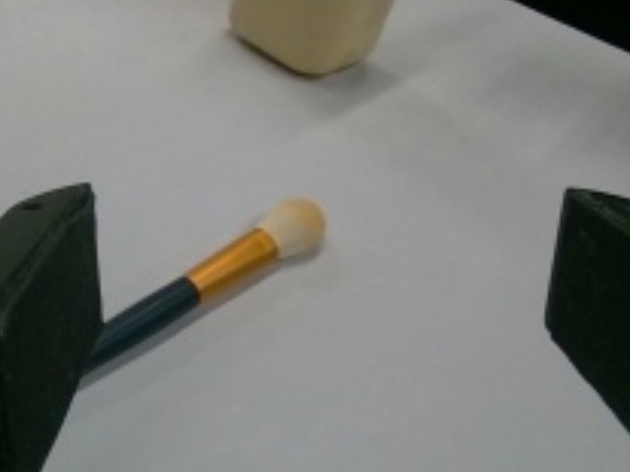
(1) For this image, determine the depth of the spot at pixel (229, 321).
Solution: 0.251 meters or so.
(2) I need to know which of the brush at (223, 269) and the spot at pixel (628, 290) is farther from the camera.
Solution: It's the brush at (223, 269).
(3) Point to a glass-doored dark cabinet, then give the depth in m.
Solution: There isn't a glass-doored dark cabinet in this view.
